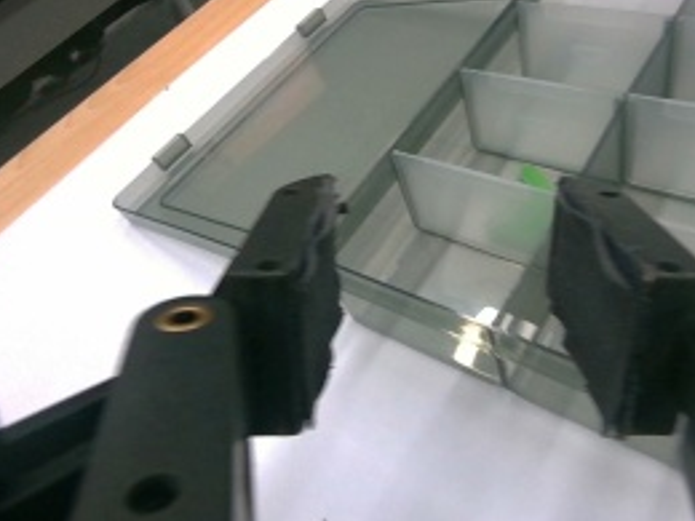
distance the lid at [335, 100] and the spot at [287, 153]
42 millimeters
Can the camera see the box right now?
yep
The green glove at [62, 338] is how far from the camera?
green glove not visible
In terms of depth, which comes first from the camera: the spot at [487, 268] or the spot at [145, 514]?
the spot at [145, 514]
